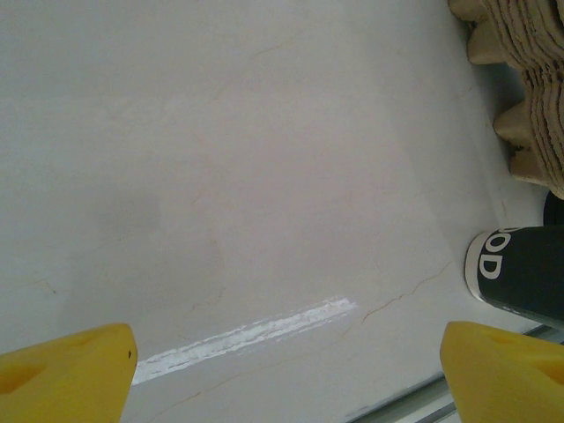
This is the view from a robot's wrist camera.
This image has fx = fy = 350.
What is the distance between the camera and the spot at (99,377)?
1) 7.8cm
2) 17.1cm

1

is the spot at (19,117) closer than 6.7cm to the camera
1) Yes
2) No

2

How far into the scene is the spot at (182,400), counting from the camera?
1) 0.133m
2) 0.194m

2

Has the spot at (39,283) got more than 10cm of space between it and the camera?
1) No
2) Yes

2

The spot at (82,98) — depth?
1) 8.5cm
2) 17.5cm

2

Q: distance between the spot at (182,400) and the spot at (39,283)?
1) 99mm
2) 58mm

1

